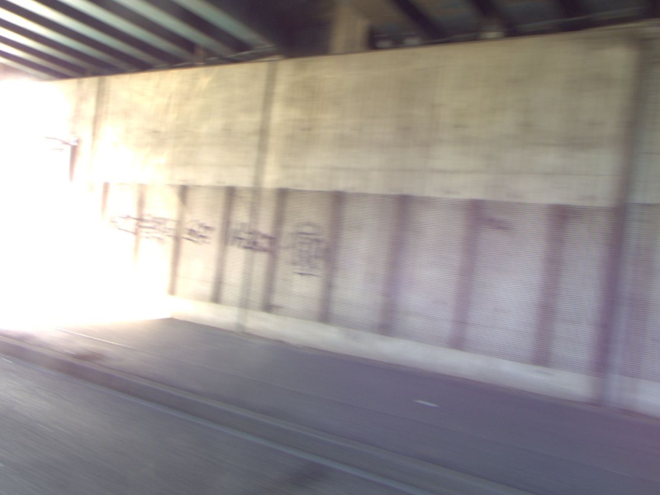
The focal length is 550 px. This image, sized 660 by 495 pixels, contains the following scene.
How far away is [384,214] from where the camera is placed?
8.39 metres

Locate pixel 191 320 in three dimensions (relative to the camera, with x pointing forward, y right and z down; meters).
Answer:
(9.82, -2.53, 1.28)

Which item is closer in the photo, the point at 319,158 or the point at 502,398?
the point at 502,398

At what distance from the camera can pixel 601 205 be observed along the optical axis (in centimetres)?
716

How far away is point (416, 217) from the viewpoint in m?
8.19

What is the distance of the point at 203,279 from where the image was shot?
978 cm

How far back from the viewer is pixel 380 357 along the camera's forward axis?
27.0 ft

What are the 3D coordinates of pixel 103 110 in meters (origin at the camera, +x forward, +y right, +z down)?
(11.32, -4.79, -2.77)

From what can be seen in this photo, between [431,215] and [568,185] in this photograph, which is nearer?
[568,185]

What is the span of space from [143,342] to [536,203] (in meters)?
5.63

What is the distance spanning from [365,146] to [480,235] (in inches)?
86.6

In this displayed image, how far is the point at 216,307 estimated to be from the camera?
960cm

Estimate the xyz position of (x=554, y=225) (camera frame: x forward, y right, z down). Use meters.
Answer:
(7.36, 2.85, -0.26)

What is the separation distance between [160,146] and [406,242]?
5.26 metres

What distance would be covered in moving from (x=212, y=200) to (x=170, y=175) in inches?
45.0

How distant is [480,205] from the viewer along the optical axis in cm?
776

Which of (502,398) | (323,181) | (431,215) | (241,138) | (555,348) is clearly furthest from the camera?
(241,138)

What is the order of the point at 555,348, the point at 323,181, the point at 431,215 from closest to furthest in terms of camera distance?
the point at 555,348, the point at 431,215, the point at 323,181

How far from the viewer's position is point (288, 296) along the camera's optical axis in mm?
9018

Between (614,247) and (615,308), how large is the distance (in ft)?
2.35

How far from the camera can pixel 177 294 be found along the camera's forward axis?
9996 millimetres

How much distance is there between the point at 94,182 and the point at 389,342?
7.14 metres

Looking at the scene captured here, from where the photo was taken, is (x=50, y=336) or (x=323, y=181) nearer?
(x=50, y=336)
